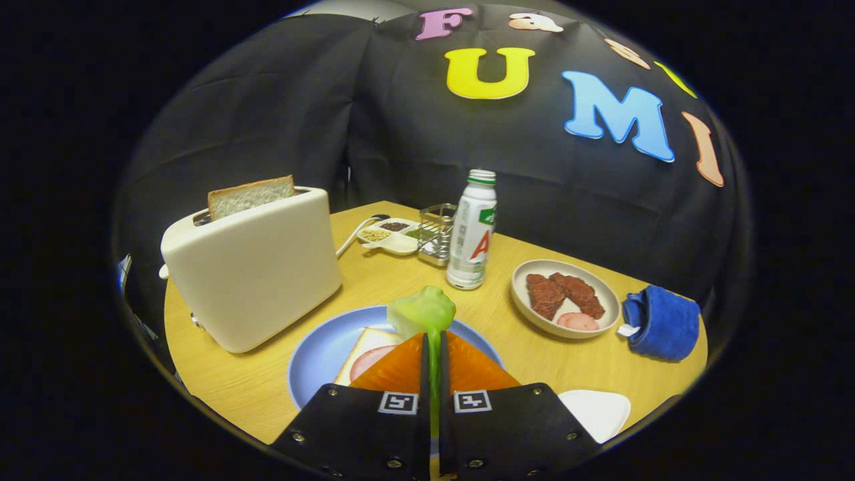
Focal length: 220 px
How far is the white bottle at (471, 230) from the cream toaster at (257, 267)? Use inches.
It comes to 10.7 inches.
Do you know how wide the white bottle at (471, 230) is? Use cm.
Just about 6.0 centimetres.
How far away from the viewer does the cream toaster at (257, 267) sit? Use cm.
Approximately 15.4 centimetres.
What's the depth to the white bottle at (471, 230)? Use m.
About 0.299 metres from the camera.
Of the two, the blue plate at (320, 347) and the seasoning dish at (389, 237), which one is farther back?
The seasoning dish is further.
